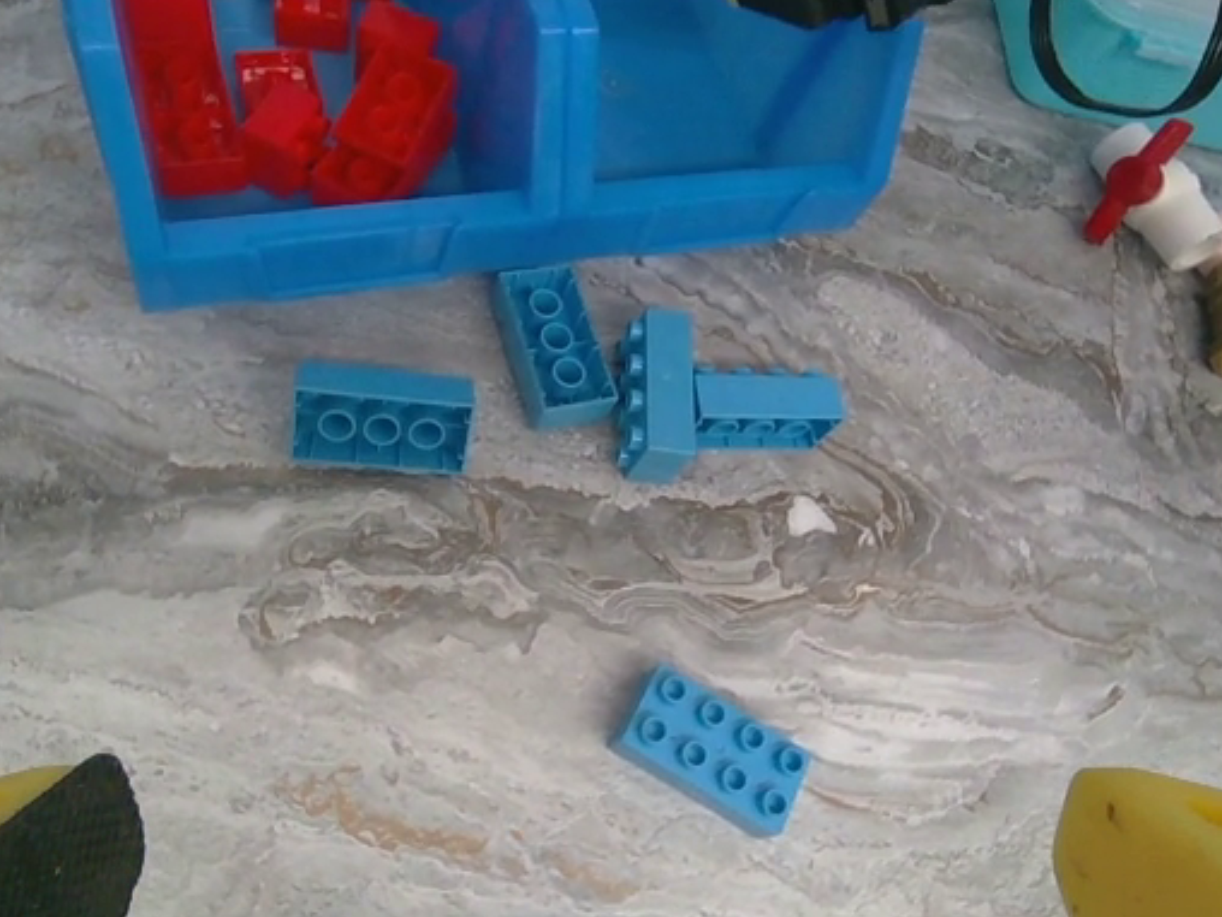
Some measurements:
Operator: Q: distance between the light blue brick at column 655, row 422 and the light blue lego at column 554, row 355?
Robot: Approximately 4.8 cm.
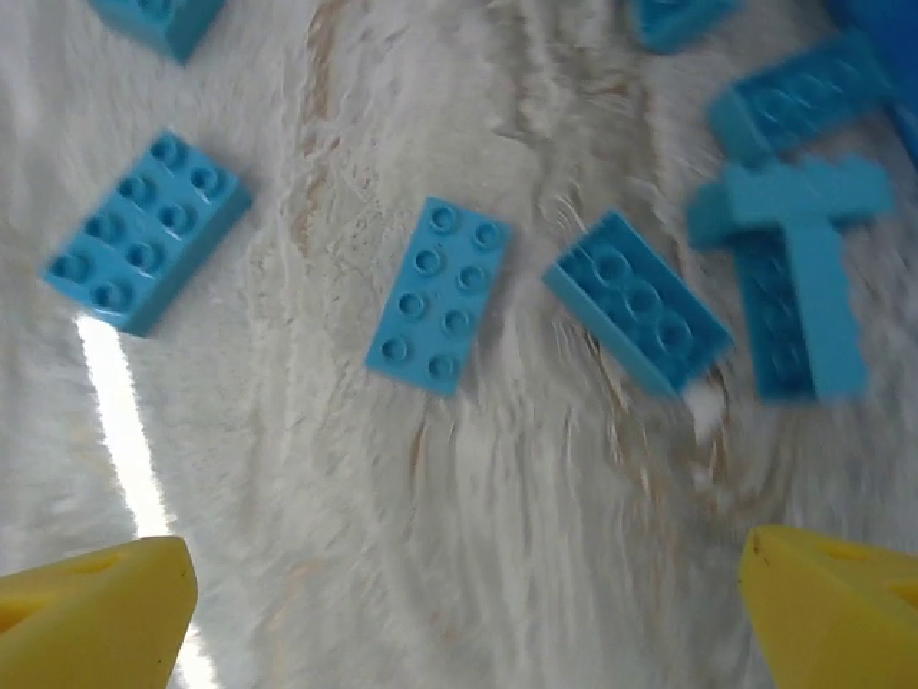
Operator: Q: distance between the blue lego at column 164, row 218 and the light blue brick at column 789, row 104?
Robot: Approximately 23.2 cm.
